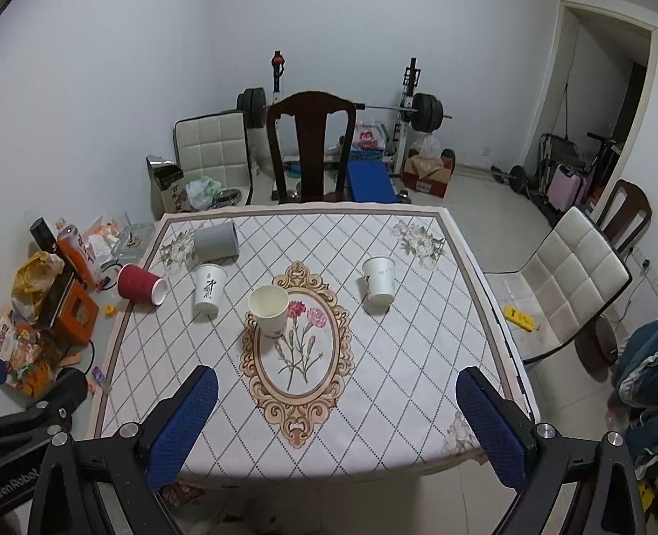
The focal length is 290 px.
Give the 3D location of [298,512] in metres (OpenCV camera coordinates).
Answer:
(-0.124, 0.921, 0.789)

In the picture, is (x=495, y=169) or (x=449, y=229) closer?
(x=449, y=229)

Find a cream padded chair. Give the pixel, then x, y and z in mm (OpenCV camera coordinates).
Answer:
[572,273], at (942, 4, 818)

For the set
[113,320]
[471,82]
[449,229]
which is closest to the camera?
[113,320]

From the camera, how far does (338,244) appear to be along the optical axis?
741 millimetres

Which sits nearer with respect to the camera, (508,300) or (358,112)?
(508,300)

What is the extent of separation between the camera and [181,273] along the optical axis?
0.659 m

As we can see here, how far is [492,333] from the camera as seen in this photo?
0.562 meters

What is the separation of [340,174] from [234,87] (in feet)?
4.515

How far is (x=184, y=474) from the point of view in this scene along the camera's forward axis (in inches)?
14.00

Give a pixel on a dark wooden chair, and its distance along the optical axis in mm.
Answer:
(311, 146), 1311 mm

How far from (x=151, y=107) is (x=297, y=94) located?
69.9cm

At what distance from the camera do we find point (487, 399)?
0.081 meters

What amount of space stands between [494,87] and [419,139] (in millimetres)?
1050

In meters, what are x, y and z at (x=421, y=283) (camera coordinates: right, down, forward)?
(0.220, 0.037, 0.659)

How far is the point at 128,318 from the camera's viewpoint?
558 mm

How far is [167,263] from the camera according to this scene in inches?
26.88

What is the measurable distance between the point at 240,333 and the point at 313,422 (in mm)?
232

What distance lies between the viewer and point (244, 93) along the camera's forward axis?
174.5 centimetres

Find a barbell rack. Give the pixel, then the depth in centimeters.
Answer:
(409, 114), 198.1 centimeters

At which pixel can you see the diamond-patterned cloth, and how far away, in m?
[385, 389], 0.481 m
